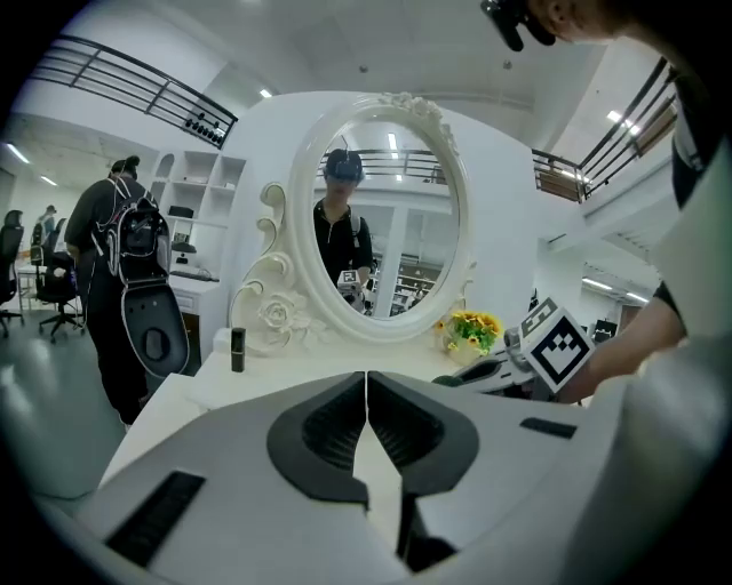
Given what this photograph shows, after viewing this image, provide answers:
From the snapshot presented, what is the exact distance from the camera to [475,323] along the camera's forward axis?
436 millimetres

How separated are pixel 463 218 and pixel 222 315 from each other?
6.127ft

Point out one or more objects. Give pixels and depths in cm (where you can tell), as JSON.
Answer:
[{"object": "backpack", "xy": [122, 257]}, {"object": "dark lipstick tube", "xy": [237, 350], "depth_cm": 23.0}]

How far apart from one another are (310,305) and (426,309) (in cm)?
31.5

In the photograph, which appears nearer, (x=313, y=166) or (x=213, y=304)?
(x=313, y=166)

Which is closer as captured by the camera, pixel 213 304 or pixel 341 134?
pixel 341 134

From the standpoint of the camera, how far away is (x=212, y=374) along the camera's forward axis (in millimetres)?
203

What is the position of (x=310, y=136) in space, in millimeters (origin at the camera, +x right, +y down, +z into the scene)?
(-104, -301, 263)

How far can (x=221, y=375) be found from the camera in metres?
0.21

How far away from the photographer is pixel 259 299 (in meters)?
0.28

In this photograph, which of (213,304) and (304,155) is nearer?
(304,155)

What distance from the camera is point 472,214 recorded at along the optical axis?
1.573 feet

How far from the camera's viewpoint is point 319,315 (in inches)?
13.17

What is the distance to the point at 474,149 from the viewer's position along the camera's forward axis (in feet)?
2.37

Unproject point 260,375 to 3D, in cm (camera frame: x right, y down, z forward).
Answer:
(-17.3, 14.2, 24.8)

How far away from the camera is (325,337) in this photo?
35.0 cm

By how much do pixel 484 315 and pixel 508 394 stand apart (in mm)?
350

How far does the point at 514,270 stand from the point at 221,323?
2.15 m
